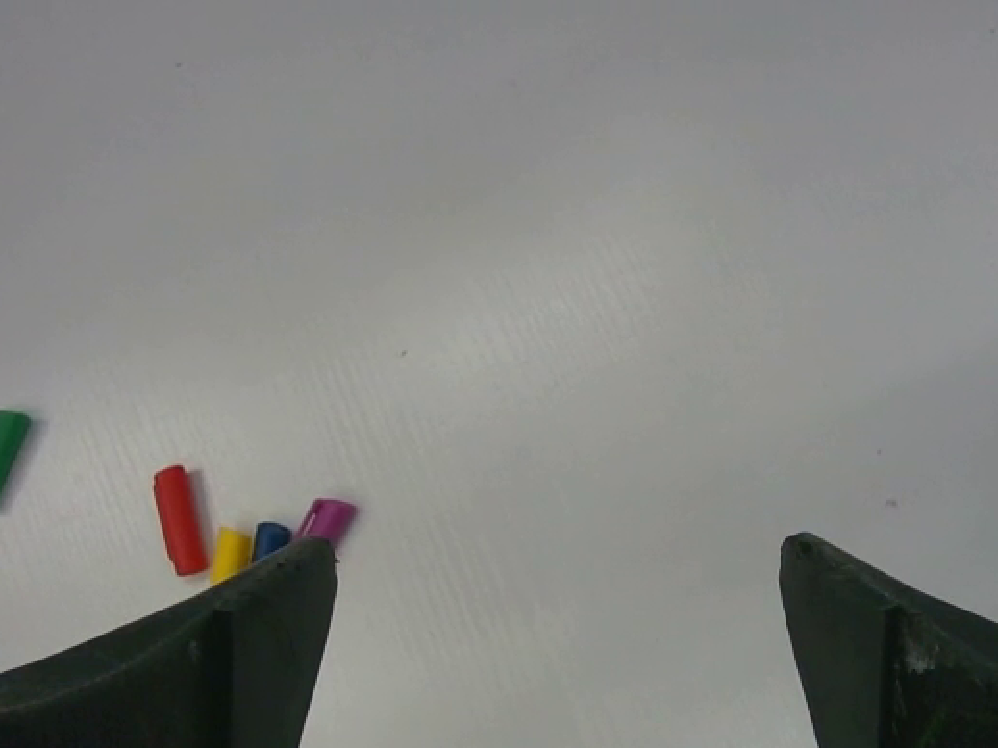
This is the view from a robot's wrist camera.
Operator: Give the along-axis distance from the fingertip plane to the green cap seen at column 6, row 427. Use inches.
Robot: 4.5
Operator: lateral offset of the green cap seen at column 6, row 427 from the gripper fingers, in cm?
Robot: 21.6 left
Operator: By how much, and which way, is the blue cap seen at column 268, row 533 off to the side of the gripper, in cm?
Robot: 11.1 left
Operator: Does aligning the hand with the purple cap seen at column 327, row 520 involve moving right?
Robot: No
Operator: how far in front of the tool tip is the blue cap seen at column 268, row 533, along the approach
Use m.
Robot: 0.081
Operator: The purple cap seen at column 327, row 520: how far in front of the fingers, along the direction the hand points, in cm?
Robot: 8.5
